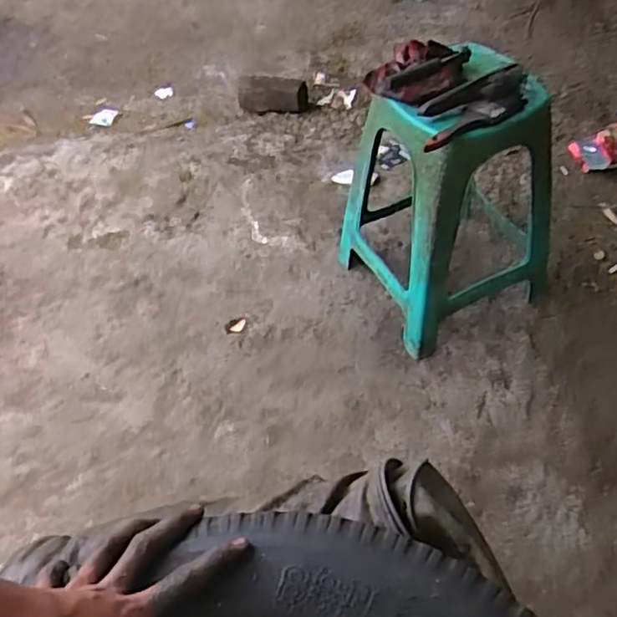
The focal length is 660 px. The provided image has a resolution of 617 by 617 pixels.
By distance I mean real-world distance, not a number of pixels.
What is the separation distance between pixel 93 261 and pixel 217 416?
0.56m

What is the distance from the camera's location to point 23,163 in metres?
1.84

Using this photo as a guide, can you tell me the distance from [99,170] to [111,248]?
27.7 centimetres

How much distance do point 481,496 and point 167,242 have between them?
905 mm

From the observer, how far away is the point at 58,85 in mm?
2310

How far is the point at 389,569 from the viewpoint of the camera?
1.382ft

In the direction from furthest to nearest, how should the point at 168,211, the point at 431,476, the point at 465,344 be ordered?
the point at 168,211
the point at 465,344
the point at 431,476

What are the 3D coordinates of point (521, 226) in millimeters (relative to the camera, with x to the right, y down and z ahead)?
(480, -184, 1479)

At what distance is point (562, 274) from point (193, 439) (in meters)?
0.86

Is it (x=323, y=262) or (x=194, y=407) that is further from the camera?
(x=323, y=262)

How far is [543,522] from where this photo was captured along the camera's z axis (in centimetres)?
110.7

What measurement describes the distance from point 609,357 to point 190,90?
1.40 meters

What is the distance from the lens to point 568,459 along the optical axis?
3.808 feet

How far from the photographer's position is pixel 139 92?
206.5cm

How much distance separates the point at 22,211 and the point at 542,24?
1647 mm

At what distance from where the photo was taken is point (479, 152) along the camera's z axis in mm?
1033

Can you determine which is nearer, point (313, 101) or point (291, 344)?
point (291, 344)

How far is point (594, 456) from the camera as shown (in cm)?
116.3

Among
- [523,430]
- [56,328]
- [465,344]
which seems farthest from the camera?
[56,328]

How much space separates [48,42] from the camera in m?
2.47

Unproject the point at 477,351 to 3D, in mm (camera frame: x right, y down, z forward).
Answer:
(336, 85, 1302)

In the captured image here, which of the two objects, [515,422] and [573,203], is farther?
[573,203]

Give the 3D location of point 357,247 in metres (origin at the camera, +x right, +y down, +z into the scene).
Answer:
(0.102, -0.128, 1.367)
